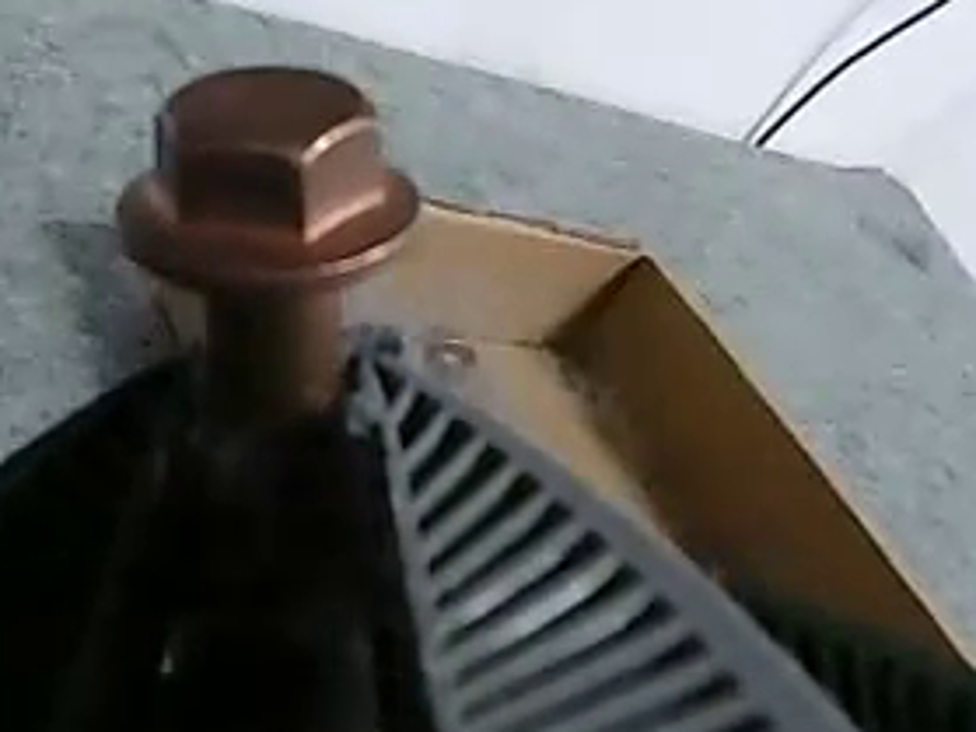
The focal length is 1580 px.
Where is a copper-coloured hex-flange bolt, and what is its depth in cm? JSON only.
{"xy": [267, 204], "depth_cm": 11.7}
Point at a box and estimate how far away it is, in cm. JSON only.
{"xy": [603, 358], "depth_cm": 45.6}
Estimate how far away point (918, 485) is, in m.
0.517
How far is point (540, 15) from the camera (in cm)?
62.6
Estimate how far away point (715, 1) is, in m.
0.662
